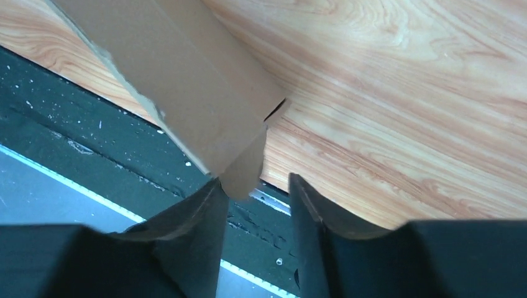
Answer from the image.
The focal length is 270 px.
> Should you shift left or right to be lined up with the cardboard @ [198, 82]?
left
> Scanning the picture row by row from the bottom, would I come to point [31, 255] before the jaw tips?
yes
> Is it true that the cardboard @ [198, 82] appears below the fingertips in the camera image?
no
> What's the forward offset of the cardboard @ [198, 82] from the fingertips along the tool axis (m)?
0.034
